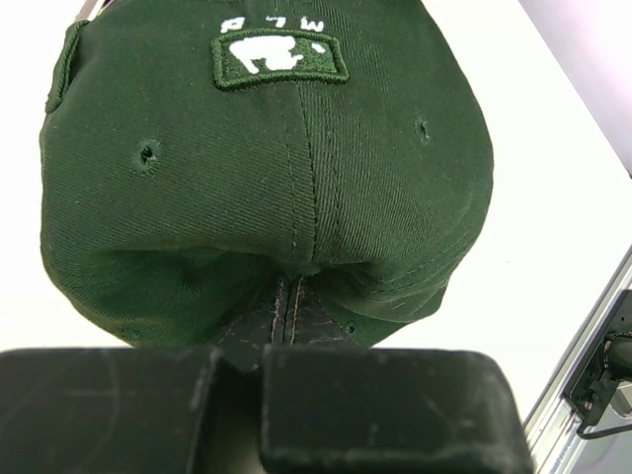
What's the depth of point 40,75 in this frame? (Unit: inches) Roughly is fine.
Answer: I'd estimate 13in.
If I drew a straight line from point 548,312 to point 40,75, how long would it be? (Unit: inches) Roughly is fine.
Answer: The distance is about 24in.
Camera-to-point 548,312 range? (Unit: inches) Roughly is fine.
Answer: Maybe 20in.
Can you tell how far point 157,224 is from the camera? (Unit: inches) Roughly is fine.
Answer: Roughly 3in from the viewpoint.
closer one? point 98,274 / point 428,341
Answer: Point 98,274.
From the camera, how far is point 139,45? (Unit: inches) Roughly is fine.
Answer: Its depth is about 4in.
